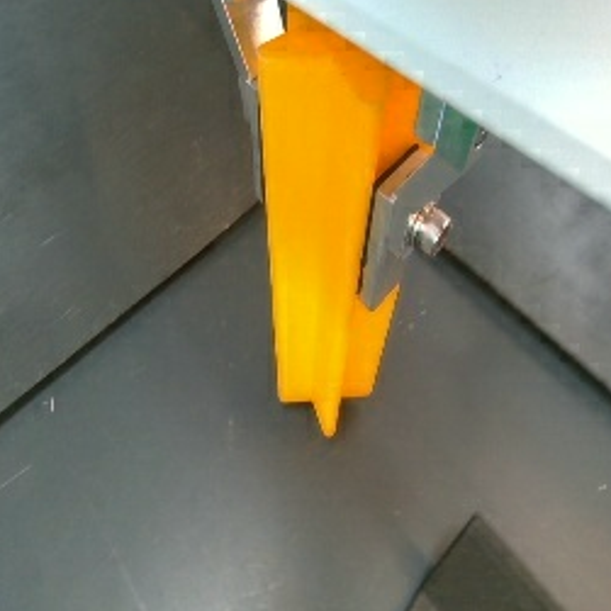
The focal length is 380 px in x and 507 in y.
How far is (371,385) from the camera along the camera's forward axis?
21.1 centimetres

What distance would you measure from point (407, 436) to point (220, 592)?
0.392ft

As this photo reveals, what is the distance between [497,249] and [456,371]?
0.071 meters

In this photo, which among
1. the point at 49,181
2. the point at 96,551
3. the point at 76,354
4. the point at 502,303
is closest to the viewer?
the point at 96,551

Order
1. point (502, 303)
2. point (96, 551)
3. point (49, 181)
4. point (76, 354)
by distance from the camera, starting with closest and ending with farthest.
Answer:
point (96, 551) → point (49, 181) → point (76, 354) → point (502, 303)

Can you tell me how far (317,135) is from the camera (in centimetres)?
11.9

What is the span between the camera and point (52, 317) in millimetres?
222

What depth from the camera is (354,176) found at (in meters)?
0.117

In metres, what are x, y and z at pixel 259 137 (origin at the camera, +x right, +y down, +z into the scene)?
(-0.017, -0.046, 0.140)

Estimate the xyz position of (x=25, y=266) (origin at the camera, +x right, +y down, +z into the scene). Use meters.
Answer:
(-0.160, -0.017, 0.213)

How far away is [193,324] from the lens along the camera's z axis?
252 millimetres

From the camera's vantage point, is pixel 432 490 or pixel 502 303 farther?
pixel 502 303

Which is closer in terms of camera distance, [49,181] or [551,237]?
[49,181]

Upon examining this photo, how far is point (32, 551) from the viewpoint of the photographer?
190 mm

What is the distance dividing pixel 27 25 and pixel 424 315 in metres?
0.270

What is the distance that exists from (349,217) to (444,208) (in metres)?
0.176

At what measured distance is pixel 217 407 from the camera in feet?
0.748

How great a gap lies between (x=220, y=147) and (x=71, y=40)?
0.097 m

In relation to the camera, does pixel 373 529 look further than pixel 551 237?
No

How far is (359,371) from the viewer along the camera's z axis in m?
0.198

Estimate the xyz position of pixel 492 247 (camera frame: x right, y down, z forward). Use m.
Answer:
(0.128, -0.030, 0.261)

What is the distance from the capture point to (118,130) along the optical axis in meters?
0.234

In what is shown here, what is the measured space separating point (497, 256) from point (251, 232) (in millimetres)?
174
